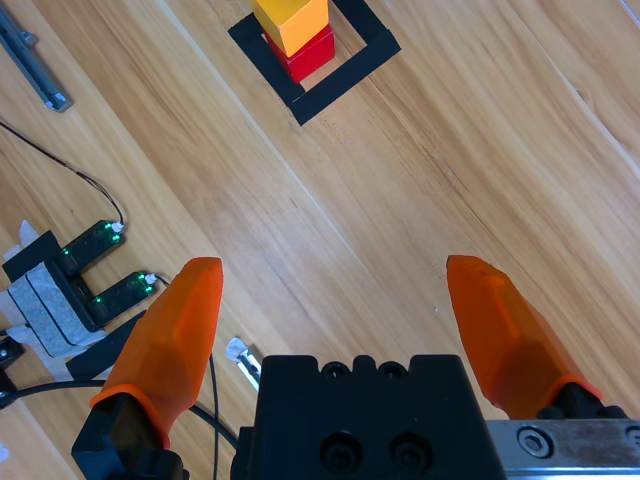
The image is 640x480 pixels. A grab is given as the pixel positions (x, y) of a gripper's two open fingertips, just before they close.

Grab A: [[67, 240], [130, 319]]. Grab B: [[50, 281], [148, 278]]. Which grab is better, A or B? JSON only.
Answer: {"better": "A", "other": "too_narrow"}

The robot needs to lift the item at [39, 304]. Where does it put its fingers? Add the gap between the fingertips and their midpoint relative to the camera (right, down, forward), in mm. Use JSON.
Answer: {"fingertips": [[61, 241], [120, 327]], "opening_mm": 90, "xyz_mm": [-196, 31, 334]}

